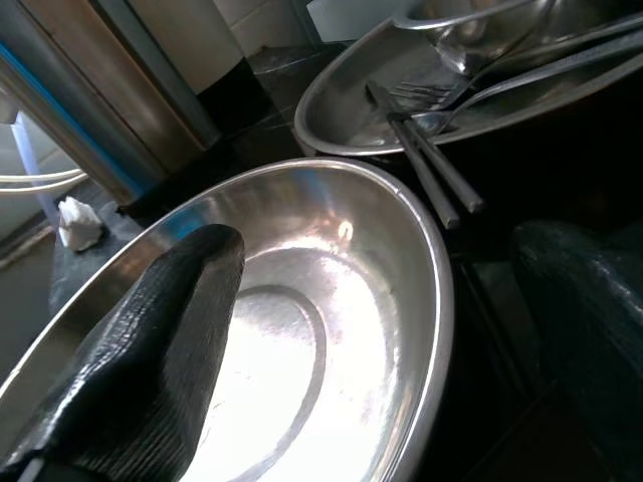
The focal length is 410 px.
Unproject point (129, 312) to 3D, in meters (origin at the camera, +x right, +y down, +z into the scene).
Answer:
(-0.029, 0.012, 0.062)

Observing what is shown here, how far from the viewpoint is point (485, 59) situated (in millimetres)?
177

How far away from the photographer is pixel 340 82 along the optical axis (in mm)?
235

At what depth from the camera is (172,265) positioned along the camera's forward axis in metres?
0.07

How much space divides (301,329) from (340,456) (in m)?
0.05

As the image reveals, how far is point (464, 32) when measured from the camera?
0.18 meters

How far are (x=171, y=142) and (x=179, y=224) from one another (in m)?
0.13

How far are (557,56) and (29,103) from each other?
0.31m

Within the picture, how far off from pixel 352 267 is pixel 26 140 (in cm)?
43.6

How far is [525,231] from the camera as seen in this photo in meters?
0.09

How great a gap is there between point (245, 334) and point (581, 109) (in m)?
0.14

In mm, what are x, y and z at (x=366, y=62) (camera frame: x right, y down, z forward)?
(29, -103, 240)

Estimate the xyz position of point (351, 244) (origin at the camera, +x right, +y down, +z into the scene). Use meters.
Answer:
(0.013, 0.004, 0.157)

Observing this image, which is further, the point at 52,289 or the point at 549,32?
the point at 52,289

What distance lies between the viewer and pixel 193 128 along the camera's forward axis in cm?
29.9

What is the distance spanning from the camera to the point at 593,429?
0.07m

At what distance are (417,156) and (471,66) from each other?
3.06 inches

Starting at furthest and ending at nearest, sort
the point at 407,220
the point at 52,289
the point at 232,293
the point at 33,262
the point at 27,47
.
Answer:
the point at 33,262 → the point at 52,289 → the point at 27,47 → the point at 407,220 → the point at 232,293

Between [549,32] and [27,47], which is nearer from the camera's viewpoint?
[549,32]

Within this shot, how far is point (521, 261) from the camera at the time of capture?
0.09m

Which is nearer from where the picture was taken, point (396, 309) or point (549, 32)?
point (396, 309)

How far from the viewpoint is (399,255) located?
0.421 ft

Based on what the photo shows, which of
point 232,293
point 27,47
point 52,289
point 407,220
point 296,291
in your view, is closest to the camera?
point 232,293
